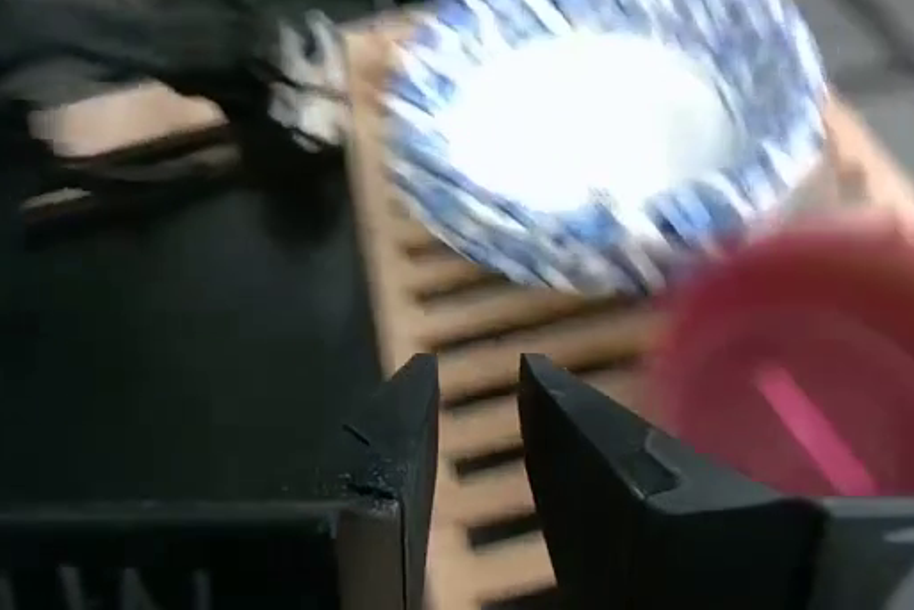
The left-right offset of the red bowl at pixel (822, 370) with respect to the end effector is twelve centimetres to the right.
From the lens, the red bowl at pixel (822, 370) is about twenty centimetres away.
